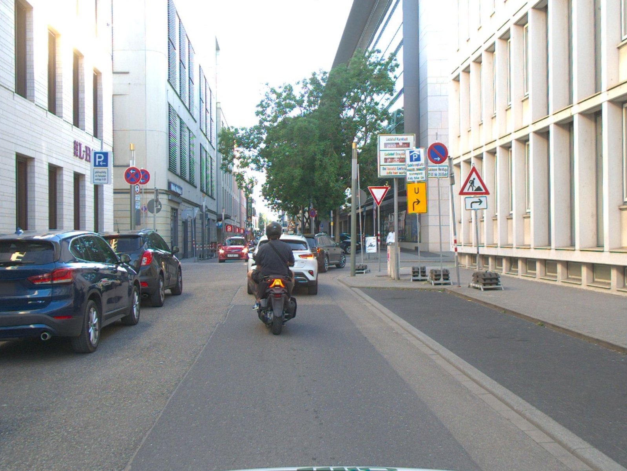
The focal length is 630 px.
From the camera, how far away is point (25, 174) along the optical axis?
17.9 m

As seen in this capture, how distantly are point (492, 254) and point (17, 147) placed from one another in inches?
579

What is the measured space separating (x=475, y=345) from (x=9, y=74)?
534 inches

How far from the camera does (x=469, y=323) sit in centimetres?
1088

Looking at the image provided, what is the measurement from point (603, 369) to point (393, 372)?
232 cm

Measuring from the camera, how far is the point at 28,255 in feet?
25.7

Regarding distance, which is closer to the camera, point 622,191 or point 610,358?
point 610,358

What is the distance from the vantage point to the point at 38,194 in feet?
59.4

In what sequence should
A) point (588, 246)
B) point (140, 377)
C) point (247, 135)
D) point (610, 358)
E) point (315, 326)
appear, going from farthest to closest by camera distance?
point (247, 135) > point (588, 246) > point (315, 326) > point (610, 358) > point (140, 377)

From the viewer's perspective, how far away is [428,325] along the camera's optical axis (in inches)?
425

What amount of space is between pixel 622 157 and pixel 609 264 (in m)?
2.27

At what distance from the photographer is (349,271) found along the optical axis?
25961mm

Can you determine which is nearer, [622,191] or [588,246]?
[622,191]

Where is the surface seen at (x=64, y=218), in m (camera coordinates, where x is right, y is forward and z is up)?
(-8.06, 20.43, 0.53)

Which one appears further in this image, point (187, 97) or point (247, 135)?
point (187, 97)

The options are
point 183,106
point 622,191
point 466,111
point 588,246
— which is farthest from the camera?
point 183,106

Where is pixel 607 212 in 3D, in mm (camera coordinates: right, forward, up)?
(6219, 13385, 459)

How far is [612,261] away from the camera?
1321 cm

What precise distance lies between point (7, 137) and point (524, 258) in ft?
47.3

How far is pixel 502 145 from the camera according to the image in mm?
19615

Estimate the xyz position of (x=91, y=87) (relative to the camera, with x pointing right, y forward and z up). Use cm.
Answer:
(-823, 2347, 522)

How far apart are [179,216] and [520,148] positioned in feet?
99.0

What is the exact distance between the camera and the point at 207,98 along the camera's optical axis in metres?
63.7
